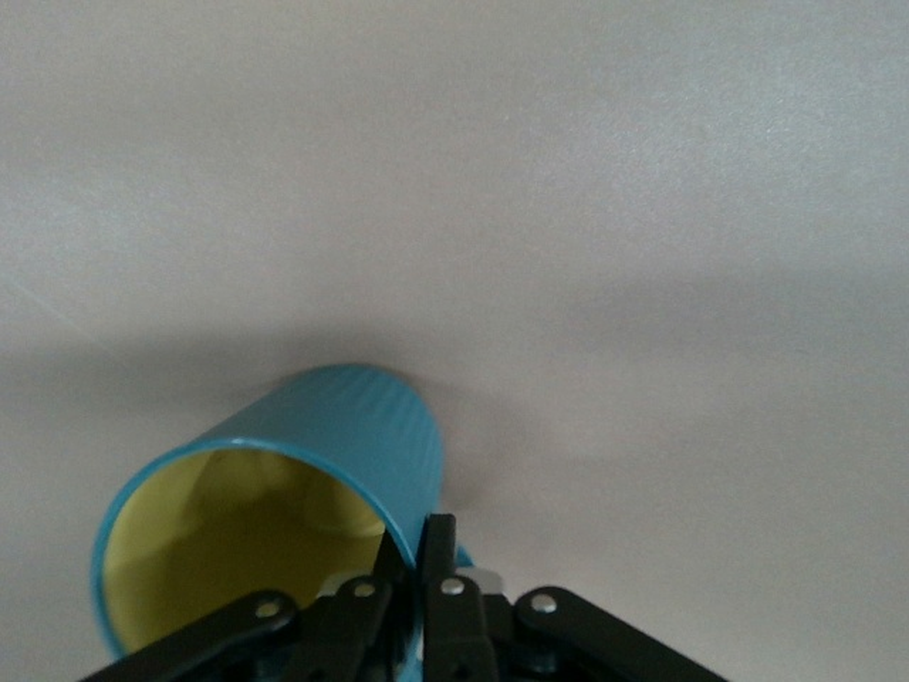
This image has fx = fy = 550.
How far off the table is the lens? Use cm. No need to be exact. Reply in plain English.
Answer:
The camera is at 22 centimetres.
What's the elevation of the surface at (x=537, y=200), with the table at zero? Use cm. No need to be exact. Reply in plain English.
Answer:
Its height is 0 centimetres.
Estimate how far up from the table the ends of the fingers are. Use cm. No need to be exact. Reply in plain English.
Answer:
The drop is 7 centimetres.
